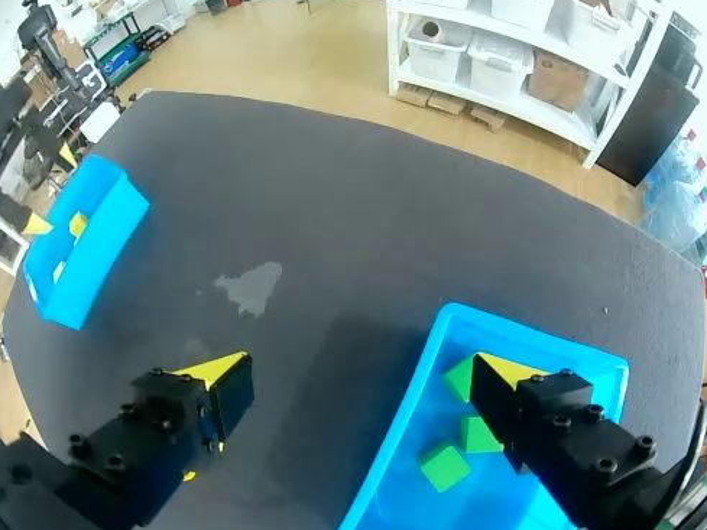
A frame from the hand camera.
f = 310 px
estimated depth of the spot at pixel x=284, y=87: 158 cm
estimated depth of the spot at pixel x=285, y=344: 27 cm
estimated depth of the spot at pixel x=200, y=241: 33 cm
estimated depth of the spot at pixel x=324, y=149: 36 cm
